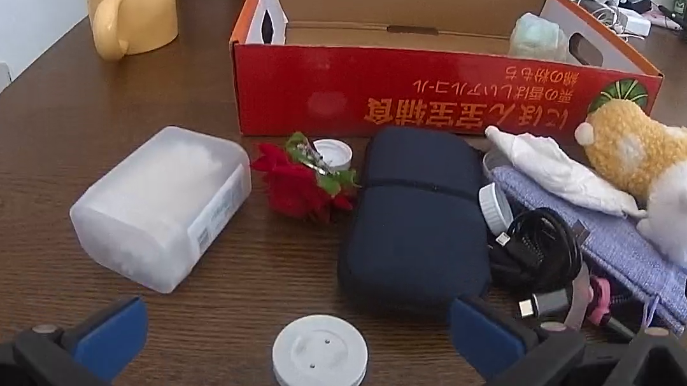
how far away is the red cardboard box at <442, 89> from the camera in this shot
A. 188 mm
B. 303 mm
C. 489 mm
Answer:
B.
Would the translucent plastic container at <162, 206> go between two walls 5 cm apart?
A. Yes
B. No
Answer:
B.
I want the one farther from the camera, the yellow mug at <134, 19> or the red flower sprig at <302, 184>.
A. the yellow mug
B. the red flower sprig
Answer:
A.
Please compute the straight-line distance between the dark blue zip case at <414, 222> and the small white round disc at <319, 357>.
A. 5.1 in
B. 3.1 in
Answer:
B.
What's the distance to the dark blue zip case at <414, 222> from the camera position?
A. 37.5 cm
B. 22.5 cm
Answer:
B.
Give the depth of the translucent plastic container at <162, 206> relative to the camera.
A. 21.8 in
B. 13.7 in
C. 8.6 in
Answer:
C.
